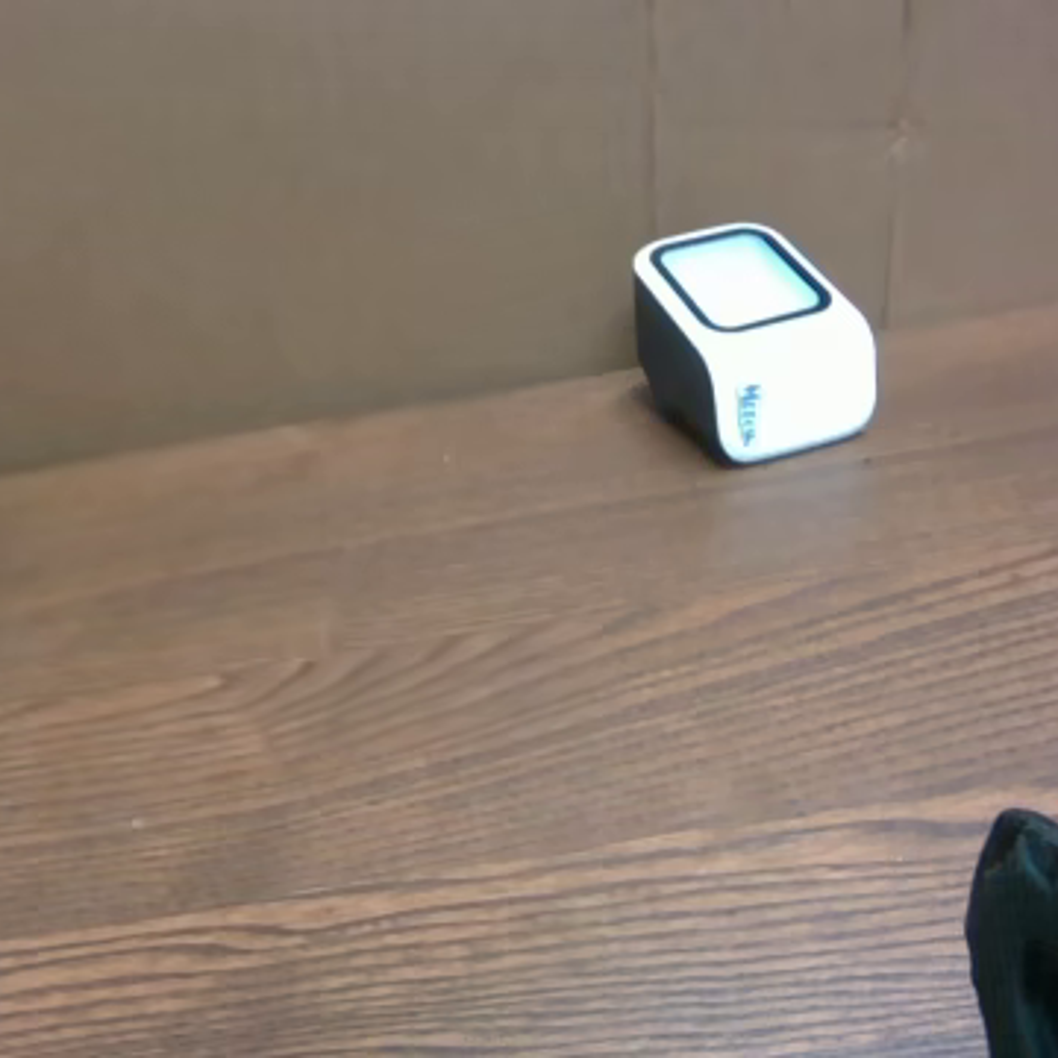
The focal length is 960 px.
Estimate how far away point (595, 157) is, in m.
0.560
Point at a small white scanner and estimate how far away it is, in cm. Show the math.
Pixel: (756, 351)
Edges: (645, 369), (857, 310)
Size in pixels = √((857 - 645)² + (369 - 310)²) = 220 px
Physical size ≈ 11.1 cm
Depth = focal length · physical size / size in pixels = 960 · 11.1 / 220 = 48.4 cm
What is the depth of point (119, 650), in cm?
43.5
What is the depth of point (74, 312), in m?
0.602
